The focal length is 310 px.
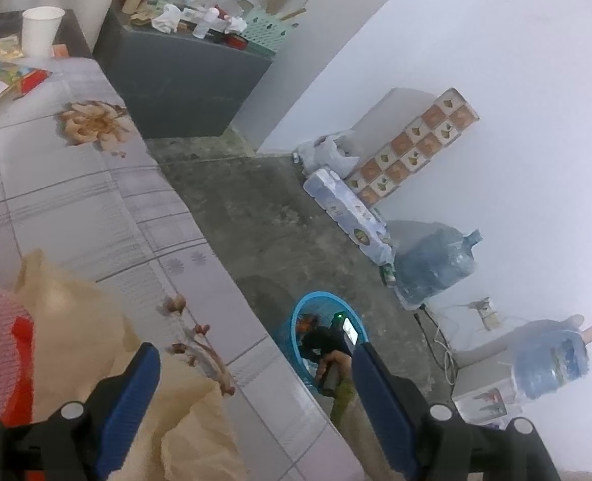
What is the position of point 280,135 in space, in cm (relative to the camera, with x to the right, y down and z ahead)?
(-5.6, -45.6, 131.2)

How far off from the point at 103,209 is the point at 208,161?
919mm

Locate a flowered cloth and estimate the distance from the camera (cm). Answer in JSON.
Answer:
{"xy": [130, 213], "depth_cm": 23.6}

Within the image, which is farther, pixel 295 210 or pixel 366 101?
pixel 366 101

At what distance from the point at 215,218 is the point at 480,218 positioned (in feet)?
4.102

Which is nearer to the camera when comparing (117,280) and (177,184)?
(117,280)

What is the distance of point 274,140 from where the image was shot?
131.9cm

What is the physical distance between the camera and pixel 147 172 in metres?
0.274

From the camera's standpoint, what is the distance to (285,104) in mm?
1174

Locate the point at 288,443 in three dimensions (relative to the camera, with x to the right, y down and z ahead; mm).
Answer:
(-1, 158, 209)

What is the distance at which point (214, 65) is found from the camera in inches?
33.45

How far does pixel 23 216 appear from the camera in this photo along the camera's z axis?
172 millimetres

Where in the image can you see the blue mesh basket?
(287, 337)

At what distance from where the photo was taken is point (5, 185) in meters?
0.171

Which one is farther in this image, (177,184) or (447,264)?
(447,264)

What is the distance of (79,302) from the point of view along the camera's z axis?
0.131 meters

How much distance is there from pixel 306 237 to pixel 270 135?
0.459m

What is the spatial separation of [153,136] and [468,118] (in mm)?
1245

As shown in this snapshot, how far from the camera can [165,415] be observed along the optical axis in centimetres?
12.8
